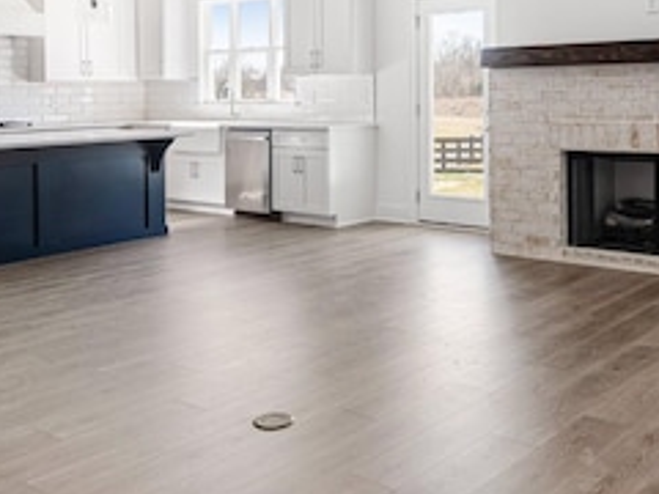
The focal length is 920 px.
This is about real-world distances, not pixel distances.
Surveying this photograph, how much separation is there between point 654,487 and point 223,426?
148cm

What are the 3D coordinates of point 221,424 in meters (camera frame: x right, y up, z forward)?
(-0.37, -0.62, 3.35)

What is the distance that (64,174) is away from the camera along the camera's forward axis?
7144 millimetres

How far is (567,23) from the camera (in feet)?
20.0

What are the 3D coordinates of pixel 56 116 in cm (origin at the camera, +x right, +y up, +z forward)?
(-296, 145, 1035)

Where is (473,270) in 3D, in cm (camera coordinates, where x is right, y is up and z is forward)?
(97, -15, 607)

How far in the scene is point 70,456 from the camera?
3100 millimetres

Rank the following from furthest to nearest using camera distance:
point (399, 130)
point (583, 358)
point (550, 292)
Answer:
1. point (399, 130)
2. point (550, 292)
3. point (583, 358)

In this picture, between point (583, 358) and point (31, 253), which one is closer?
point (583, 358)

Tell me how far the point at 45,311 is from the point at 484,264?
2.81m

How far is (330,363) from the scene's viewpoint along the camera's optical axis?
4038mm

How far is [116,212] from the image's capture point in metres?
7.58

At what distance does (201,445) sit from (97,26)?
7.99 m

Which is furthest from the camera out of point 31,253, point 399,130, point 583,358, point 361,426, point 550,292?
point 399,130

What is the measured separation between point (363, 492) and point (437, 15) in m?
5.95

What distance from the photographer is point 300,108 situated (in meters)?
9.26

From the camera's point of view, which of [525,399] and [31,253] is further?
[31,253]

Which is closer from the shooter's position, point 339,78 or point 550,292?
point 550,292

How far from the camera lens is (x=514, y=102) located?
21.2 feet

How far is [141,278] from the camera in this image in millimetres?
6171

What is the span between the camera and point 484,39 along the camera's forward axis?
760 centimetres

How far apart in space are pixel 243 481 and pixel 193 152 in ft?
23.5

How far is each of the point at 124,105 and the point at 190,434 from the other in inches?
326
